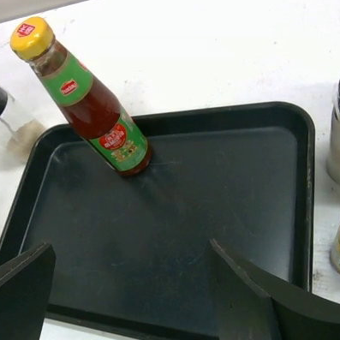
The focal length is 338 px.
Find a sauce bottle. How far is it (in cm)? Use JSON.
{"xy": [91, 100], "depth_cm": 29.5}
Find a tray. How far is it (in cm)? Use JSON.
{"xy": [199, 220], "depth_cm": 33.8}
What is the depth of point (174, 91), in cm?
42.1
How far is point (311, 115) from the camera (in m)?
0.33
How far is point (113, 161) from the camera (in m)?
0.36
